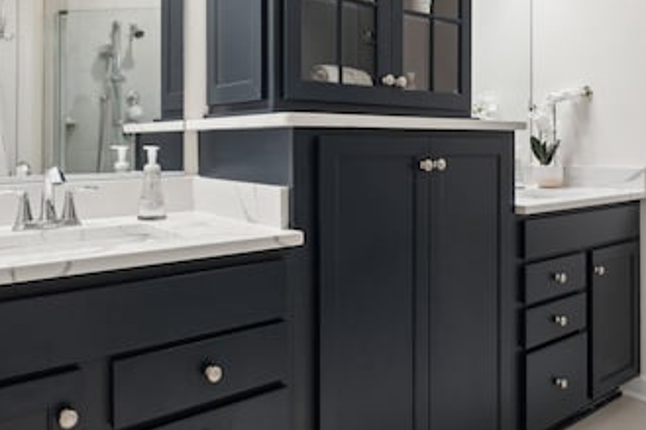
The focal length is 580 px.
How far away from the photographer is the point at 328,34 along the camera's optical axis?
161 cm

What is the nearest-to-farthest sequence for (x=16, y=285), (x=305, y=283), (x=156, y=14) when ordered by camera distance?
(x=16, y=285)
(x=305, y=283)
(x=156, y=14)

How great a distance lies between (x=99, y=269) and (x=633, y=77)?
2400 millimetres

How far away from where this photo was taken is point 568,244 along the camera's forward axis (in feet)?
7.16

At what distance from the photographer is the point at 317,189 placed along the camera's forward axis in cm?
146

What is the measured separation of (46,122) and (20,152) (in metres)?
0.10

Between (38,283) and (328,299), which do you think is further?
(328,299)

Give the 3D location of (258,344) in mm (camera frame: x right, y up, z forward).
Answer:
(-148, -290, 1349)

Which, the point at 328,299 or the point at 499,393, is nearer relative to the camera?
the point at 328,299

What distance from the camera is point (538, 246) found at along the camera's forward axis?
206 cm

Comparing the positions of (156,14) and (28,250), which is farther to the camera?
(156,14)

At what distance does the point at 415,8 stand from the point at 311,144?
27.1 inches

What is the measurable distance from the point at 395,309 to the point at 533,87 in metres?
1.80

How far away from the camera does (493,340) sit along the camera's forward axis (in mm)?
1931

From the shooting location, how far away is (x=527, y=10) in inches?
113

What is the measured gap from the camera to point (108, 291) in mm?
1126

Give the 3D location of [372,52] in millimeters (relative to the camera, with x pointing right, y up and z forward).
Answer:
(148, 494, 1697)

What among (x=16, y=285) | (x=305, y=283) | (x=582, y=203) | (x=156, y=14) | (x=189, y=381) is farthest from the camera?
(x=582, y=203)

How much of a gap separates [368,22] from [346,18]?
0.26 feet

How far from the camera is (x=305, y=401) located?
148cm

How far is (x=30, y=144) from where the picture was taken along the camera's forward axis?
155cm

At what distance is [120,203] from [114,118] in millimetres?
251

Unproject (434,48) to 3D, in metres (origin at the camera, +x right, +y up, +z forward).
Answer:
(0.37, 0.56, 1.86)
